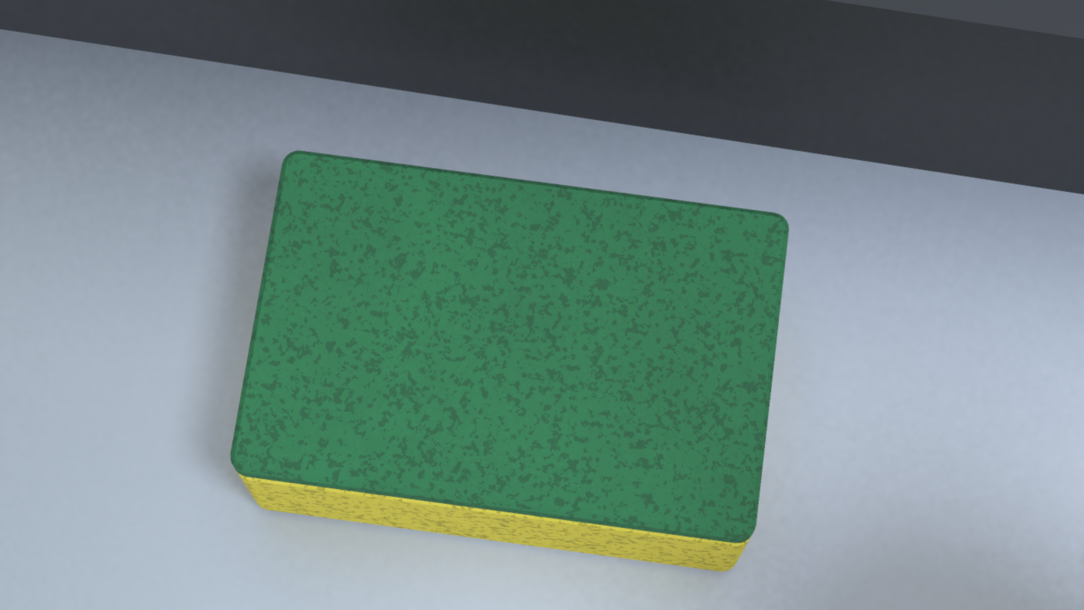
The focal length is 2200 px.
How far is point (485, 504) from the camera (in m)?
0.394
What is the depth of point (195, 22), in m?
0.439
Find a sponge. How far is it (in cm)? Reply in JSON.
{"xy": [512, 361], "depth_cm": 40.0}
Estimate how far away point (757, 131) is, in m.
0.447
